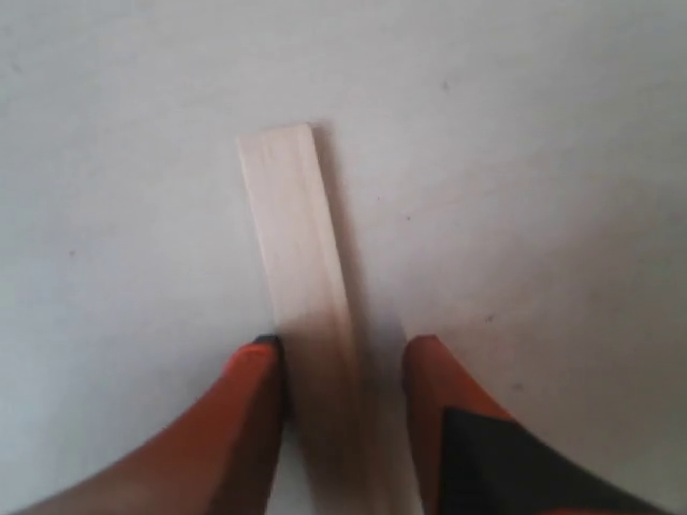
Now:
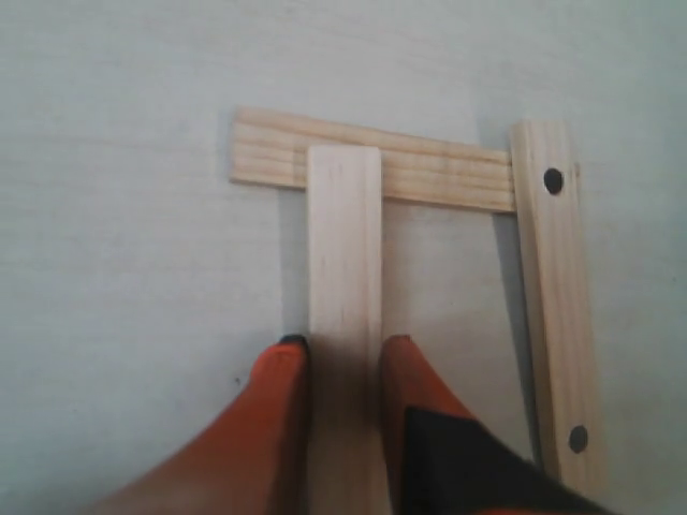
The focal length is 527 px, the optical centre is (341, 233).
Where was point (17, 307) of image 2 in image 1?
[259, 54]
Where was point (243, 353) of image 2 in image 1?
[449, 55]
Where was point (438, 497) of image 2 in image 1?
on the gripper
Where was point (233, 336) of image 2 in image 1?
[436, 41]
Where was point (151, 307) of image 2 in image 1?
[360, 32]
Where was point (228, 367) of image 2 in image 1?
[440, 70]
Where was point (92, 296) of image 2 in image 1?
[311, 33]
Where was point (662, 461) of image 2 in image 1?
out of view
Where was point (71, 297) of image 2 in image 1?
[295, 38]
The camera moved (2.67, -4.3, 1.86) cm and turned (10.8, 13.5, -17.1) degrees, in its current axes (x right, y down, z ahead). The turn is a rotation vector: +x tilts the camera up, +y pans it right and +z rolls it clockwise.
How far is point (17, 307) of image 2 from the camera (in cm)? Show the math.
Same point in image 1: (259, 54)
Lens distortion: small
With the camera's turn undone = (259, 54) rotated by (-10.8, -13.5, 17.1) degrees = (177, 117)
Disparity in y = 117 - 307 = -190 px
Pixels from centre = 117 - 233 = -116 px
Depth = (focal length × move down - pixels from centre × move ahead) / disparity = (527 × (-4.3) - (-116) × 1.86) / (-190) = (-2266.1 - (-215.76)) / (-190) = -2050.34 / (-190) = 10.8 cm
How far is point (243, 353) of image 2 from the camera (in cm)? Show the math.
Same point in image 1: (449, 55)
Lens distortion: small
With the camera's turn undone = (449, 55) rotated by (-10.8, -13.5, 17.1) degrees = (353, 181)
Disparity in y = 181 - 353 = -172 px
Pixels from centre = 181 - 233 = -52 px
Depth = (focal length × move down - pixels from centre × move ahead) / disparity = (527 × (-4.3) - (-52) × 1.86) / (-172) = (-2266.1 - (-96.72)) / (-172) = -2169.38 / (-172) = 12.6 cm
